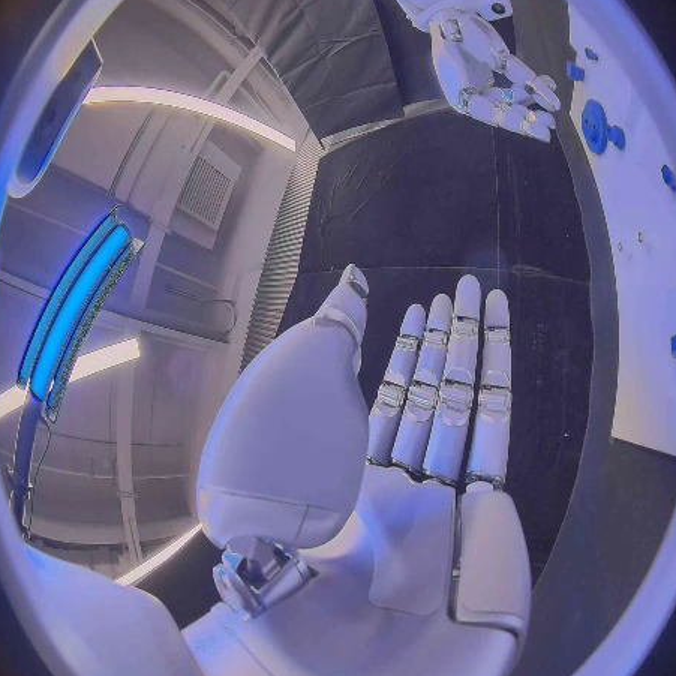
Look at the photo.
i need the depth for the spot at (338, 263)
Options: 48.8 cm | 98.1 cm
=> 98.1 cm
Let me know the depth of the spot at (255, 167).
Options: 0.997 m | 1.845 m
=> 1.845 m
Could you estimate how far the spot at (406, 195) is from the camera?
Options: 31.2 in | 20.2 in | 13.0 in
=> 31.2 in
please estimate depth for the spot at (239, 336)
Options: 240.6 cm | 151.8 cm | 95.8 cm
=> 151.8 cm
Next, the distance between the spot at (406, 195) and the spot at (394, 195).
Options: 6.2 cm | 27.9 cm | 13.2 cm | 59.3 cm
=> 6.2 cm
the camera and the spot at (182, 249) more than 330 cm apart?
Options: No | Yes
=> No
